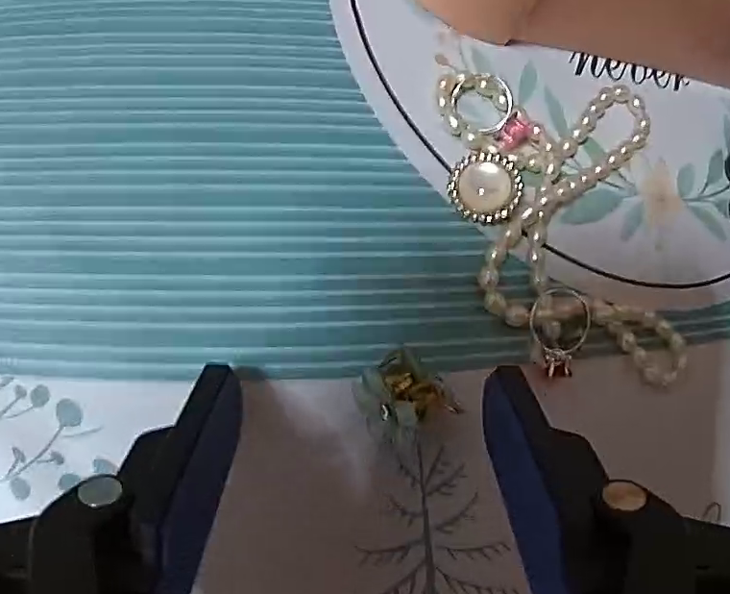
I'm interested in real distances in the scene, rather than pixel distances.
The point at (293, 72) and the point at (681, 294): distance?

About 12.9 cm.

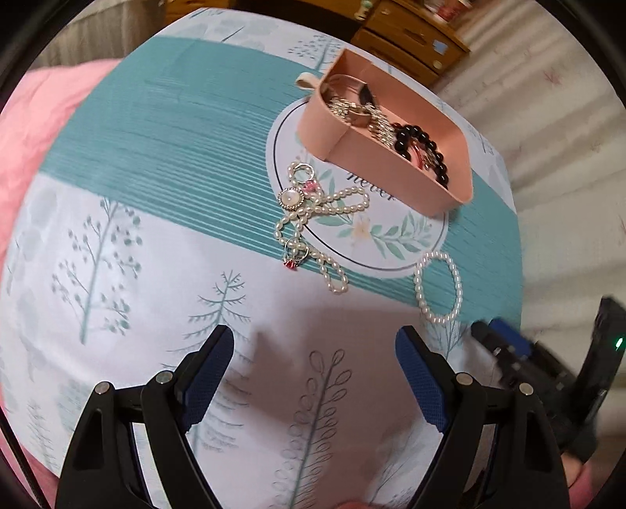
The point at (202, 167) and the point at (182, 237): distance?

About 5.6 cm.

